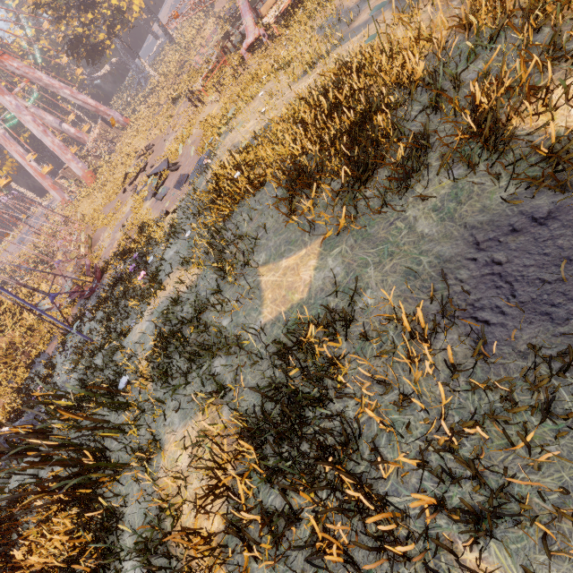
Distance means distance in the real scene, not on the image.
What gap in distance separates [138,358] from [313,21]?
14663mm

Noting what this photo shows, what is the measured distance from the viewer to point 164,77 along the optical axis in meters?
42.9

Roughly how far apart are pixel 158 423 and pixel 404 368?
437 centimetres

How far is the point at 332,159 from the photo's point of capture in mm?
5023

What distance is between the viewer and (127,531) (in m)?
4.34

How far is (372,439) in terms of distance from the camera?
2.67m

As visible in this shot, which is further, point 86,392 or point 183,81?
point 183,81

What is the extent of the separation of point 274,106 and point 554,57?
21.9ft

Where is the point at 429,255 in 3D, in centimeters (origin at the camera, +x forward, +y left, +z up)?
(346, -172, 37)

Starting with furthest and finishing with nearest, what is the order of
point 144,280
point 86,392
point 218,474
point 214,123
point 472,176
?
point 214,123 → point 144,280 → point 86,392 → point 472,176 → point 218,474

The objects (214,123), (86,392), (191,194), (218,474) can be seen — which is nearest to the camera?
(218,474)

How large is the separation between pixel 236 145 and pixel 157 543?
9.71 meters

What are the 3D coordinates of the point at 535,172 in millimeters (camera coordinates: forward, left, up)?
(3172, -2761, 1264)

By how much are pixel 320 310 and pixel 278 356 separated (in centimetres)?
87

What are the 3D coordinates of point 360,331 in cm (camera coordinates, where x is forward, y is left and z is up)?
(352, -91, -56)

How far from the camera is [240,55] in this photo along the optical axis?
699 inches

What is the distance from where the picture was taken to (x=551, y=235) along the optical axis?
9.17 ft

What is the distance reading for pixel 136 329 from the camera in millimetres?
7465

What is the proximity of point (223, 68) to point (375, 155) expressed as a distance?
66.1 feet

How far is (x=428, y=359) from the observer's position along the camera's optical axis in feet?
9.55

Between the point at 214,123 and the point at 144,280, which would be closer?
the point at 144,280

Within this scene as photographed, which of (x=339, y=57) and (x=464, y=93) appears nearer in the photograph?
(x=464, y=93)

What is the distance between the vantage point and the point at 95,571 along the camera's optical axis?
4.13m
